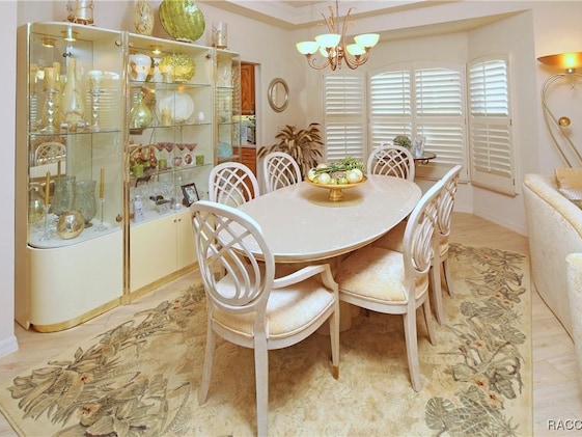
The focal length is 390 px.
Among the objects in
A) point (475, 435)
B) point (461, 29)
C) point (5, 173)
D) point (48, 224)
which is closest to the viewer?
point (475, 435)

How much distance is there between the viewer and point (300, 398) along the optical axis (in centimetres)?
194

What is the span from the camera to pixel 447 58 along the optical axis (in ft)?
17.5

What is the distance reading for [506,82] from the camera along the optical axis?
457 centimetres

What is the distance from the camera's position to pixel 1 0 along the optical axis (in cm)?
211

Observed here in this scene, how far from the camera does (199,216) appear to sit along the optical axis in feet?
5.26

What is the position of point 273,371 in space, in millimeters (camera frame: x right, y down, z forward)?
(-98, 847, 2143)

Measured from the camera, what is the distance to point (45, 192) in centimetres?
264

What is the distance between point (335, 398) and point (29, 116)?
2.48m

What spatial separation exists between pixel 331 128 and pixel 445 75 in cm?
174

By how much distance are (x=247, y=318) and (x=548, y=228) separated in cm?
216

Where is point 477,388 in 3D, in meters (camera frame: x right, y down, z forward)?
(0.95, 0.87, 1.97)

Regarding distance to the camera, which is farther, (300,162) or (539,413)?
(300,162)

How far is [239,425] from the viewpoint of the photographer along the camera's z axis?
1774 millimetres

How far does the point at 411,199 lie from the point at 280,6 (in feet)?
11.4

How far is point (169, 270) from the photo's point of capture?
3.38m

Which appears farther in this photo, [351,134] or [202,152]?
[351,134]

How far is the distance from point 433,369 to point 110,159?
2648mm

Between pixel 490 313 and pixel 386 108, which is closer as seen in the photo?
pixel 490 313

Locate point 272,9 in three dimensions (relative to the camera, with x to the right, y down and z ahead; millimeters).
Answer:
(-232, -2594, 4801)

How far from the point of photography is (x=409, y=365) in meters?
2.02

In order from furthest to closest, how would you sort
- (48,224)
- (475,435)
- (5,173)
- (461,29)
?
(461,29), (48,224), (5,173), (475,435)

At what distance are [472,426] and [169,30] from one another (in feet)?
12.0
